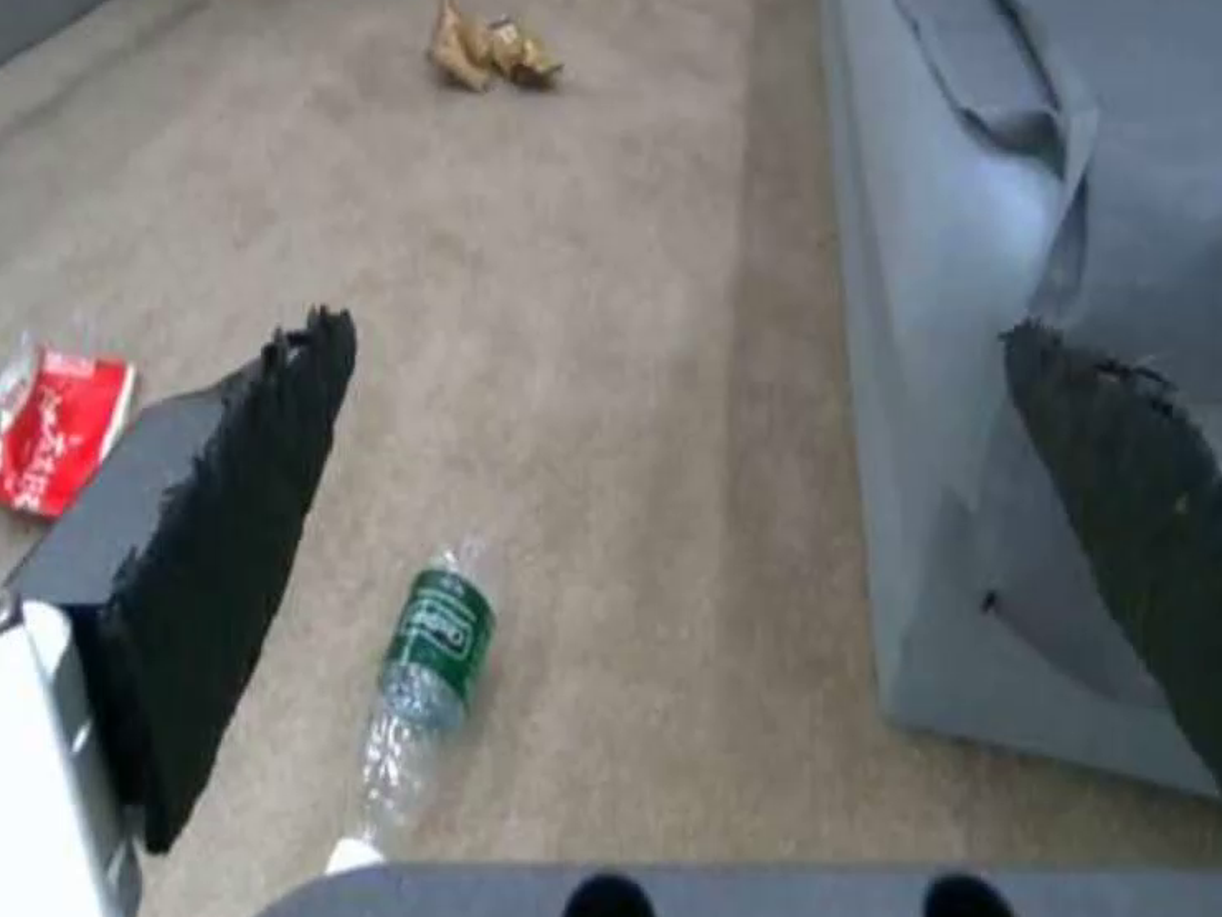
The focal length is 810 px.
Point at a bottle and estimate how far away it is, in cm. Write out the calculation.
Location: (445, 628)
Edge pixels: (377, 697), (461, 724)
Apparent size = sqrt((461 - 377)**2 + (724 - 697)**2) = 88 px
True size ~ 5.2 cm
Depth = focal length * true size / apparent size = 810 * 5.2 / 88 = 47.9 cm
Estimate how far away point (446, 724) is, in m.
0.50
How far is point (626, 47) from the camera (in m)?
1.35
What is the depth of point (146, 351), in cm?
78.1
